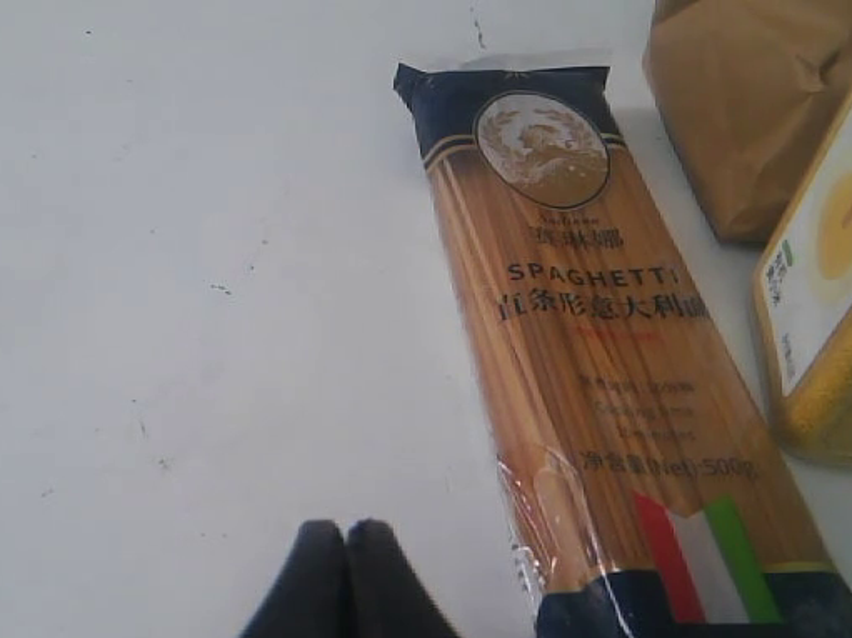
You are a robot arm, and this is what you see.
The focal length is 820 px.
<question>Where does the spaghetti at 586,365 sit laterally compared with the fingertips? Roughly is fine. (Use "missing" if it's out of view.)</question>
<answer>Right by 7 cm</answer>
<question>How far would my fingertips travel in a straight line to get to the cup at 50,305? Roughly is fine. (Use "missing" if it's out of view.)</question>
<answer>missing</answer>
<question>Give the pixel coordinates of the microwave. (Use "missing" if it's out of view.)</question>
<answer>missing</answer>
